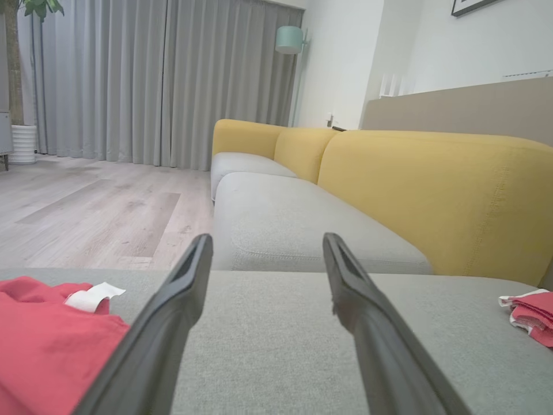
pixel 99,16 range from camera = 296 cm
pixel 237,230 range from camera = 72 cm
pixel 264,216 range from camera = 81 cm
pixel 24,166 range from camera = 243 cm
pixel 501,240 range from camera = 72 cm
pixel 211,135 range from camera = 352 cm
